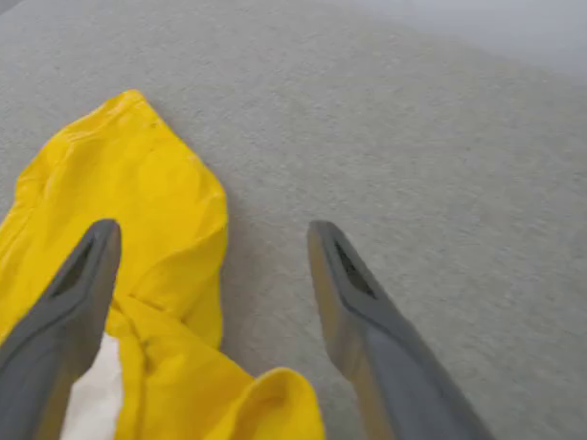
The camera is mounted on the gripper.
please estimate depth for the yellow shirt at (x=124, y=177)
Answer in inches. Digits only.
10.1
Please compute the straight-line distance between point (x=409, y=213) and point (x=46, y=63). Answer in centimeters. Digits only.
29.0
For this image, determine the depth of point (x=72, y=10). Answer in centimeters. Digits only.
38.8
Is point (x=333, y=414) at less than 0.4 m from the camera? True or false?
true
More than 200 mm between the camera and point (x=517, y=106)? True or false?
true
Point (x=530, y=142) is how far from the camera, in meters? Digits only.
0.263
